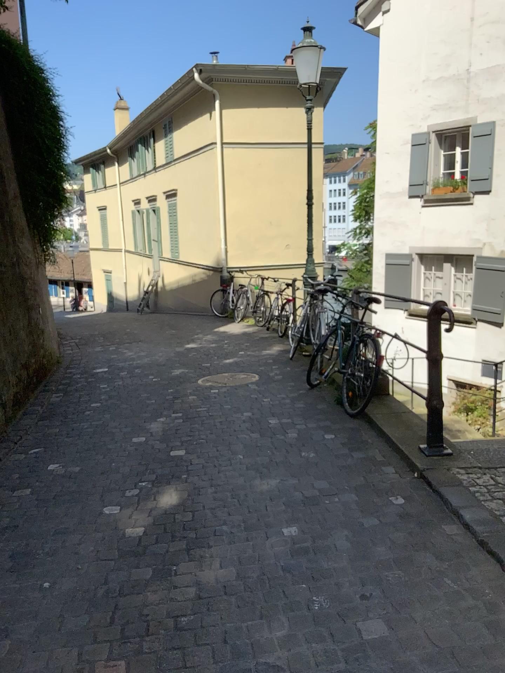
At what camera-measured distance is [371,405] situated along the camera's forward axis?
15.7 feet

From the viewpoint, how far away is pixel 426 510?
2.89 meters

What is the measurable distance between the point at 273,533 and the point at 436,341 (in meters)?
1.50

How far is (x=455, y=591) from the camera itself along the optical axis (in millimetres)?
2219

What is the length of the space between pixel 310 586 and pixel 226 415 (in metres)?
2.67

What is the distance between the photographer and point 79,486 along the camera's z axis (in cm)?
354

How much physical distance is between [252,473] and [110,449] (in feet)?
4.04

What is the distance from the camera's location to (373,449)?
384cm

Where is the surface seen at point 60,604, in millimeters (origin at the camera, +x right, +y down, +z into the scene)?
(-794, 1111, 2330)

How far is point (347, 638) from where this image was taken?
78.8 inches

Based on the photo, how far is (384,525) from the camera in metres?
2.77

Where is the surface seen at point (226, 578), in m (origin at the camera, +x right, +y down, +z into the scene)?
(-0.12, 1.05, 2.43)

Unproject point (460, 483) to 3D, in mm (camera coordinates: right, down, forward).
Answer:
(1137, 821, 3117)

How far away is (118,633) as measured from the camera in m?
2.12

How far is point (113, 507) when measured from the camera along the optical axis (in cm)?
320

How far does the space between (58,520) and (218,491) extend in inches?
35.3
